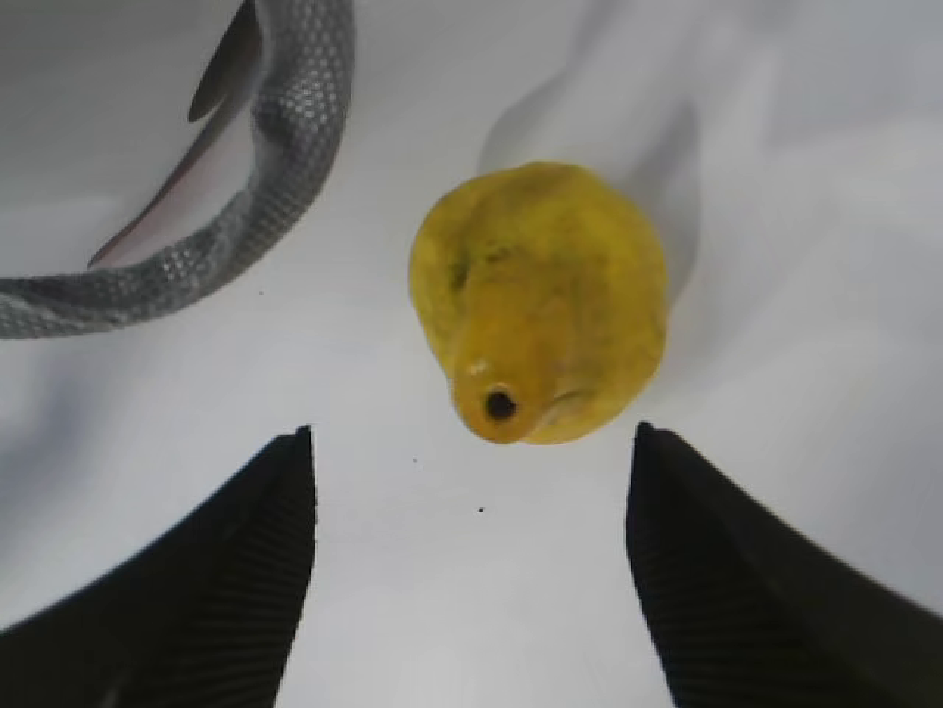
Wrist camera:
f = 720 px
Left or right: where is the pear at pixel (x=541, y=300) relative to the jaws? right
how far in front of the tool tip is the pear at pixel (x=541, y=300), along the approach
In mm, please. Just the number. 46
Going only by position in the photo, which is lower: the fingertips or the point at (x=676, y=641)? the point at (x=676, y=641)
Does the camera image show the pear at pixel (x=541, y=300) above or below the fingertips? above
